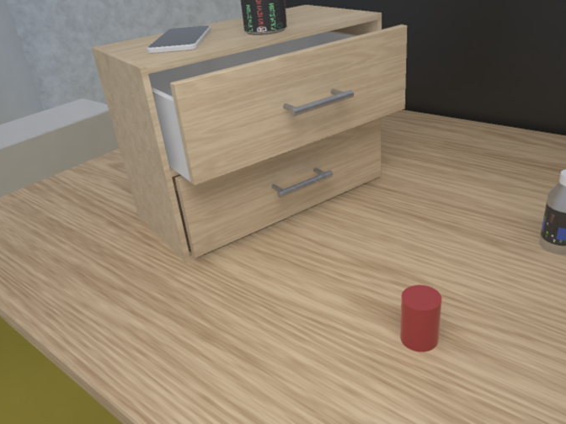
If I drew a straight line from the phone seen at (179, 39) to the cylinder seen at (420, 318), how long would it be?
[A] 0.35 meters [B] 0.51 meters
B

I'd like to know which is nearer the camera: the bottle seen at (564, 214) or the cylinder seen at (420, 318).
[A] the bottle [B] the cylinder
B

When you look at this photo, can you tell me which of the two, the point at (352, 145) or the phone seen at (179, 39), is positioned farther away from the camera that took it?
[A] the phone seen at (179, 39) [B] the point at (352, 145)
B

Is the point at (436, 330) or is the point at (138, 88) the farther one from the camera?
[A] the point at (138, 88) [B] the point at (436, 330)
A

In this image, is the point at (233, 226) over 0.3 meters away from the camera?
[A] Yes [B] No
A

